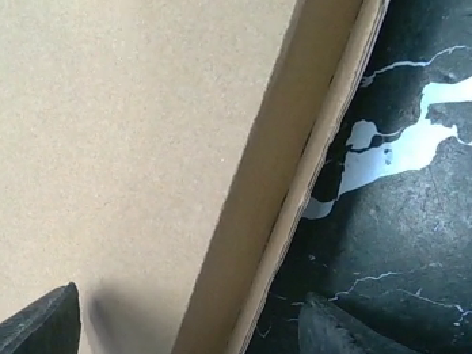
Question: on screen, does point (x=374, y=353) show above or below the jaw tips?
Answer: Below.

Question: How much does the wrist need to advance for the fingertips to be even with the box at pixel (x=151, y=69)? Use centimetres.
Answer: About 4.0 cm.

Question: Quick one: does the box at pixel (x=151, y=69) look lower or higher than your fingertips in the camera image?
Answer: Higher.

